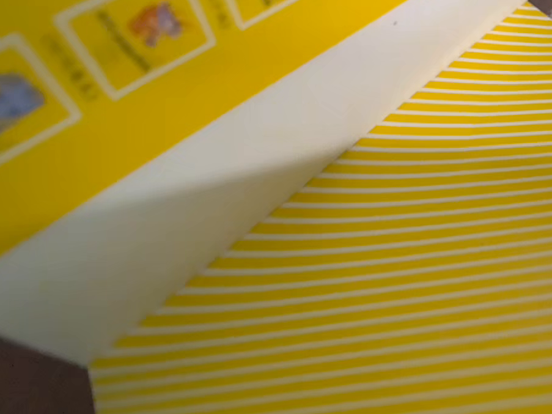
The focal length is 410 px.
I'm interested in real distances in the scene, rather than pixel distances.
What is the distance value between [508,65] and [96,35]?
142 millimetres

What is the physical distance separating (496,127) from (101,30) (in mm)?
121

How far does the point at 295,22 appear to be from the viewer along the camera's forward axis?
0.089 m

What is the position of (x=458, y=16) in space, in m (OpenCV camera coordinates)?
(0.062, -0.061, 0.127)

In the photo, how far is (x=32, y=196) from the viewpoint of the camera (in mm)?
81

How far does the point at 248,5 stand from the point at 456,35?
0.091 m

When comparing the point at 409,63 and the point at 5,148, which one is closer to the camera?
the point at 5,148

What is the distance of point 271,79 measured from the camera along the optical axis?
0.094 metres

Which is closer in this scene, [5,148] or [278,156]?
[5,148]

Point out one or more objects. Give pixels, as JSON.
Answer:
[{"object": "yellow-striped leaf", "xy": [493, 320]}]

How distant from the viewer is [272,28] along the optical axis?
87 millimetres

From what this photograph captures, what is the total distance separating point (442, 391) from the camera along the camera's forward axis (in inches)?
3.70

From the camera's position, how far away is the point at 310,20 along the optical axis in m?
0.091

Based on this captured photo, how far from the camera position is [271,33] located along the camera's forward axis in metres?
0.087

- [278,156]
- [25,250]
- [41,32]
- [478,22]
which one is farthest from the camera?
[478,22]

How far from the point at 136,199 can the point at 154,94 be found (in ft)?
0.076

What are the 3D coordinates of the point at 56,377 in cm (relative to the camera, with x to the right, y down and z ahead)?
(-6.1, 4.6, 14.3)

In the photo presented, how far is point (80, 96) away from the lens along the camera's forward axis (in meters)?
0.075
